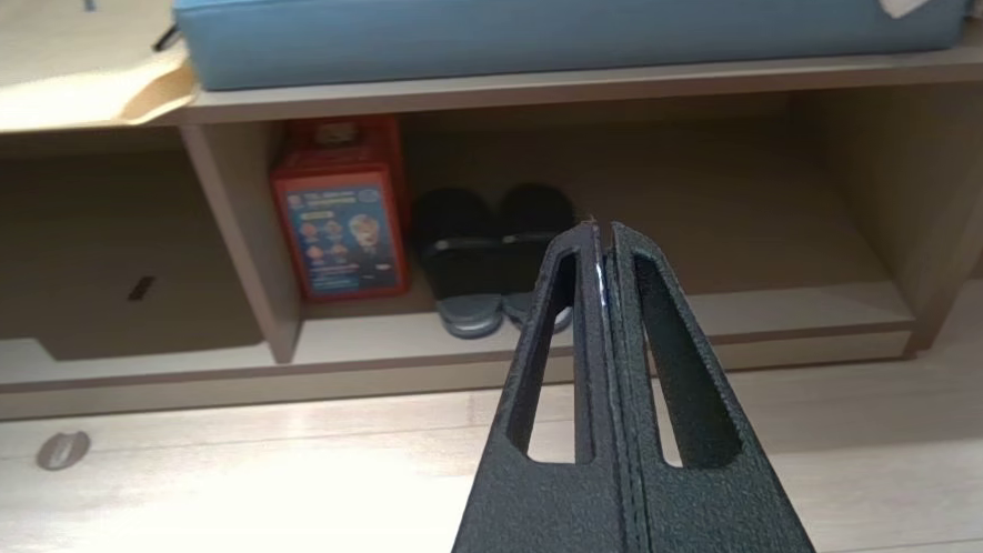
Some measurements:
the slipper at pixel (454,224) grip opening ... 9.7 centimeters
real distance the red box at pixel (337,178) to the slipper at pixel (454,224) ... 20.7 centimeters
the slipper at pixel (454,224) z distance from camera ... 99.7 centimeters
